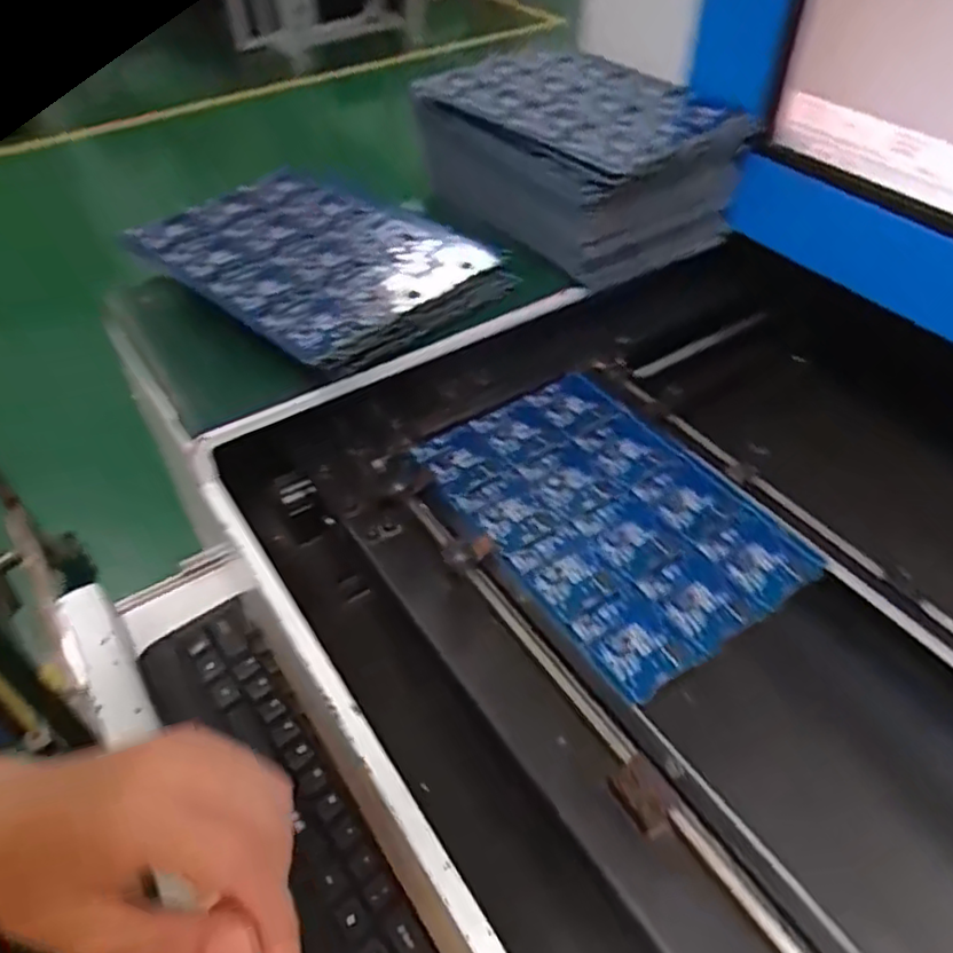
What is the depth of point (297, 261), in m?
0.444
